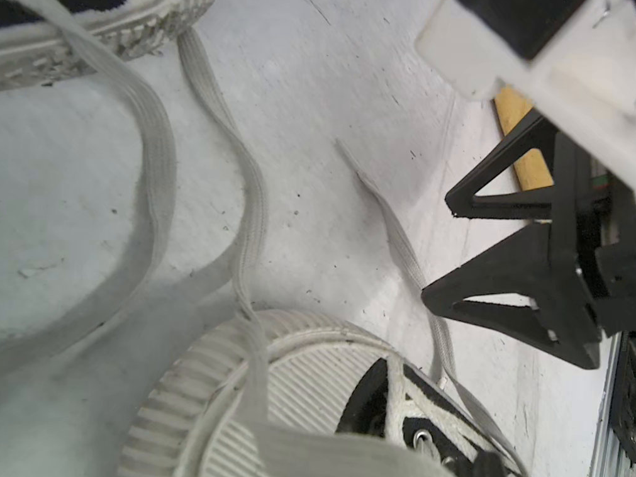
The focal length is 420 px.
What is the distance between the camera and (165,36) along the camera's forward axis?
150mm

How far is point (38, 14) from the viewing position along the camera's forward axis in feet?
0.406

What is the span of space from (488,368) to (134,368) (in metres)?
0.190

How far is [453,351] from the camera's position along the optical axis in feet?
0.758

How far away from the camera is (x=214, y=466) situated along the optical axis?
0.122 m

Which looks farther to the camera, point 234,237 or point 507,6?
point 234,237

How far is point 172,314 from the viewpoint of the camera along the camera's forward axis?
6.36 inches

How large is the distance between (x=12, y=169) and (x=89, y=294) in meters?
0.037

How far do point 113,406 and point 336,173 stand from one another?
0.119 metres

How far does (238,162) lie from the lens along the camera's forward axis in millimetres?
184

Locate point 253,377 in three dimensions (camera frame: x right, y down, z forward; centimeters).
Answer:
(-1.6, 3.8, 13.4)

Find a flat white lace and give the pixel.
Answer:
(350, 465)

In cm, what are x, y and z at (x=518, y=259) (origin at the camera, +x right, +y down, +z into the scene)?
(7.5, 0.8, 14.7)

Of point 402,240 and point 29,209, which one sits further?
point 402,240

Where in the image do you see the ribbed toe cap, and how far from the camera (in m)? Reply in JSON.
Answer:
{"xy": [219, 446], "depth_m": 0.124}

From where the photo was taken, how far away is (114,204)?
158 mm

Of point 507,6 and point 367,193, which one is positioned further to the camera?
point 367,193

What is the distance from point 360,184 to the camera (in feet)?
0.719

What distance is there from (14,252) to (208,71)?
8.4 centimetres
